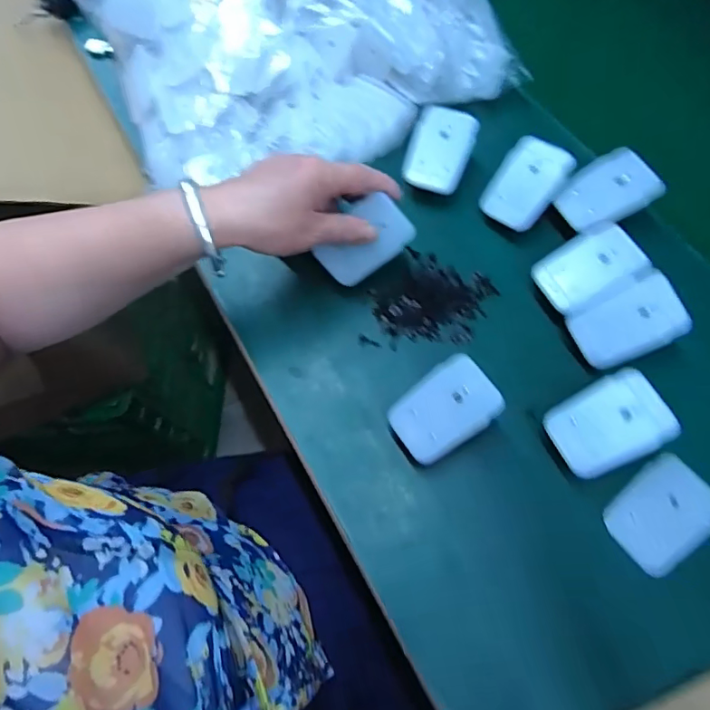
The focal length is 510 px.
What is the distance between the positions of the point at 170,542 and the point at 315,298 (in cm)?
21.6

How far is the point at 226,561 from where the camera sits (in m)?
0.368

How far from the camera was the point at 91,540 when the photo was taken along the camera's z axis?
0.236 meters

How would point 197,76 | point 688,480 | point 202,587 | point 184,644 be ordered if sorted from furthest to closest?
point 197,76, point 688,480, point 202,587, point 184,644

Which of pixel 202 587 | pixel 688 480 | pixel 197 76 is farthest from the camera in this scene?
pixel 197 76

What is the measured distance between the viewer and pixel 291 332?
41.0 cm

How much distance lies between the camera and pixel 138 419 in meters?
0.798

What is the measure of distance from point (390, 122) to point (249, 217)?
0.690ft

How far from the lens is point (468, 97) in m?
0.463

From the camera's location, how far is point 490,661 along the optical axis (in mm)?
319

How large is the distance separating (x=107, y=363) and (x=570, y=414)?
630mm

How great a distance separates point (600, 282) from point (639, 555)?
7.14 inches

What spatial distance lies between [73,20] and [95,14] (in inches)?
3.64

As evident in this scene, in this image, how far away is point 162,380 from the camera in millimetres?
850

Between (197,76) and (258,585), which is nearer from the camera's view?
(258,585)

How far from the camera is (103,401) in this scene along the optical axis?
0.726m

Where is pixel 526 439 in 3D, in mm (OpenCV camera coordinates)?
(121, 59, 367)

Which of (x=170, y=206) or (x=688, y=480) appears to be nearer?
(x=170, y=206)

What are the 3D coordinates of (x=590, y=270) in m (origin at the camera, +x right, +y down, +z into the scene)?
(0.170, -0.062, 0.374)

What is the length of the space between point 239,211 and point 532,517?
276 millimetres

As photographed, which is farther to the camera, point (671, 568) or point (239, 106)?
point (239, 106)

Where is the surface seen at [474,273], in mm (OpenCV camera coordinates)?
(97, -67, 415)

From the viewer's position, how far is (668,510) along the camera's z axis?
0.340m
